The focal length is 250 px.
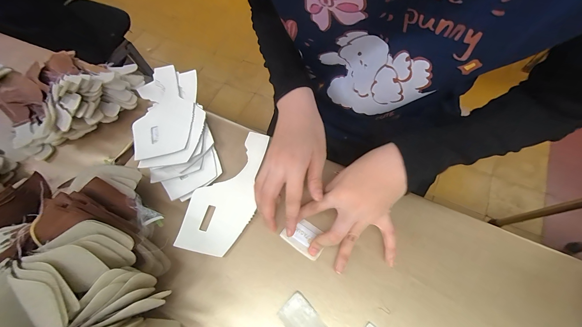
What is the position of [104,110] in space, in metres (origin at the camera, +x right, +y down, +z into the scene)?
(-0.290, -0.082, 0.386)

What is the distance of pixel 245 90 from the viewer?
4.726 ft

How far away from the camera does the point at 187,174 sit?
1.170 ft

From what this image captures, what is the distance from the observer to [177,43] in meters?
1.648

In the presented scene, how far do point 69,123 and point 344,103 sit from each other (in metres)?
0.396

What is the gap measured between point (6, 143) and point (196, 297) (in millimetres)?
390

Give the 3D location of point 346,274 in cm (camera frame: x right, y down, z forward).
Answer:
(6.6, 13.0, 29.1)

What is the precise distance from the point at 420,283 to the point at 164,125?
40.9 centimetres

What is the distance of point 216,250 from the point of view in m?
0.312

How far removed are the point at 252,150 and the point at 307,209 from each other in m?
0.124

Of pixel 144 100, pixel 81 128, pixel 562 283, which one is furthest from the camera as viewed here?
pixel 144 100

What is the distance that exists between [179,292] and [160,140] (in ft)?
0.697

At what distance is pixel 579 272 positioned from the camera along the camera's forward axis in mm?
269

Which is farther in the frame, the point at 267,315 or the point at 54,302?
the point at 267,315

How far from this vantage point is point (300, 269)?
0.299 m

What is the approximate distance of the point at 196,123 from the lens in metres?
0.383

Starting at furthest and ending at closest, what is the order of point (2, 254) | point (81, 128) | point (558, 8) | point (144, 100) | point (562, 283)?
point (144, 100) > point (81, 128) > point (562, 283) > point (2, 254) > point (558, 8)

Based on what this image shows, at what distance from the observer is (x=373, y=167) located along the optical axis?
0.926 ft

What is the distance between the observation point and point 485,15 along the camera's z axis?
192mm

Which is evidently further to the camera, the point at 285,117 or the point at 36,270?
the point at 285,117

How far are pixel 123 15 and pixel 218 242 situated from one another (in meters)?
1.007

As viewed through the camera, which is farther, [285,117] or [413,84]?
[285,117]

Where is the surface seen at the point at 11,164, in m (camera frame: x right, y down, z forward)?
(-0.424, 0.002, 0.376)
